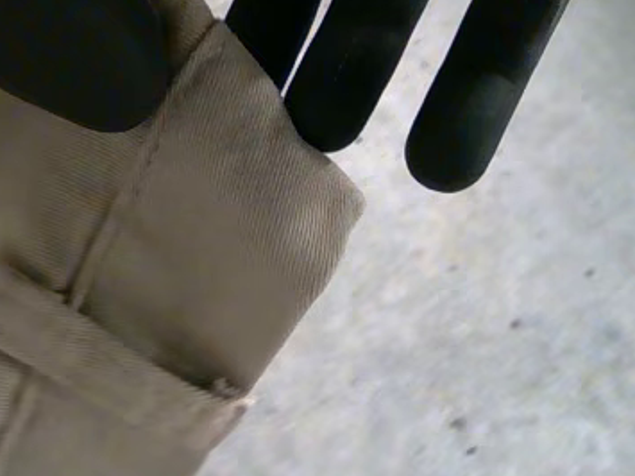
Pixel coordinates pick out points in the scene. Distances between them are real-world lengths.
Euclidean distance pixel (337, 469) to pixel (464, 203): 31 centimetres
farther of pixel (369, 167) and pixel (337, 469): pixel (369, 167)
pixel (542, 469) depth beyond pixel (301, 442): 10 centimetres
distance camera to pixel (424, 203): 73 centimetres
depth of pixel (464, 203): 76 centimetres
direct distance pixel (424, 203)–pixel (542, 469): 26 centimetres
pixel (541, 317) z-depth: 74 centimetres
